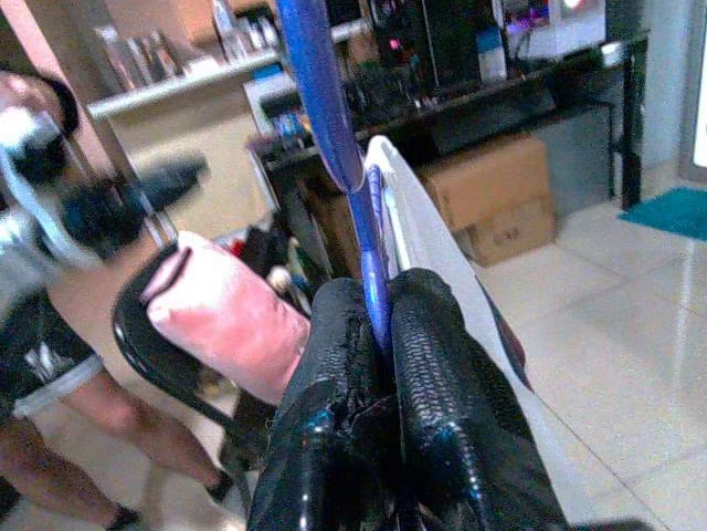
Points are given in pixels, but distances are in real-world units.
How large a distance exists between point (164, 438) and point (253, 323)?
524 mm

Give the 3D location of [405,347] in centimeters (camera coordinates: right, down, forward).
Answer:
(0.8, 1.3, 6.7)

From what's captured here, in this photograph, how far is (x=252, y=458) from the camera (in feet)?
2.605

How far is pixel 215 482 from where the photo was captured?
4.024ft

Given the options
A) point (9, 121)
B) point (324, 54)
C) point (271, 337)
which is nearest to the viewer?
point (324, 54)

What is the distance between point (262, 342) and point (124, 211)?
1.661 feet

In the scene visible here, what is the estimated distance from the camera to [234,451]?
2.622 ft

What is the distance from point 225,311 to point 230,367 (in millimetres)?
97

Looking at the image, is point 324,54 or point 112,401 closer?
point 324,54

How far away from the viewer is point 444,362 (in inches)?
2.50

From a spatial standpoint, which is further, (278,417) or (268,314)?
(268,314)

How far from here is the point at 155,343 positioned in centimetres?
74.2

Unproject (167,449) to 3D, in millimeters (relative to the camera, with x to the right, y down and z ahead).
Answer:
(-472, 479, 1122)

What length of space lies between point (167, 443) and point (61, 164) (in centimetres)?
96.8

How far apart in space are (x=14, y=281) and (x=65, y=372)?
639 mm

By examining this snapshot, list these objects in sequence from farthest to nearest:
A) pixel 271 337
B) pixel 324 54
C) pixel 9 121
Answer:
pixel 271 337 > pixel 9 121 > pixel 324 54

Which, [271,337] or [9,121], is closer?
[9,121]

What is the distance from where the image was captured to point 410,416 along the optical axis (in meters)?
0.061

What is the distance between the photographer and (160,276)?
31.66 inches

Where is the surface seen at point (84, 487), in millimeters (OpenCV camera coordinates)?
(-682, 574, 1123)

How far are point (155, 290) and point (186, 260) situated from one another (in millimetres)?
84

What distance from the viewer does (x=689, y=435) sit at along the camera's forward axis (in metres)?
0.972

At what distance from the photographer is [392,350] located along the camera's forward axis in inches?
2.76
